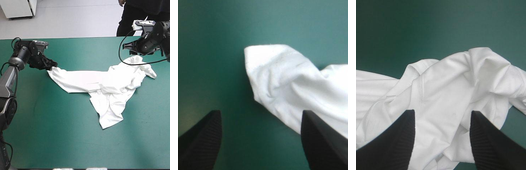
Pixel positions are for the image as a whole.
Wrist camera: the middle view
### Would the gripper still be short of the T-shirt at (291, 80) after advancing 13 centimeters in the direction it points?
No

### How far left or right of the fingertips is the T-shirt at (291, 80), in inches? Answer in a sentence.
Lining my fingers up with the T-shirt at (291, 80) takes a sideways move of 1.1 inches right.

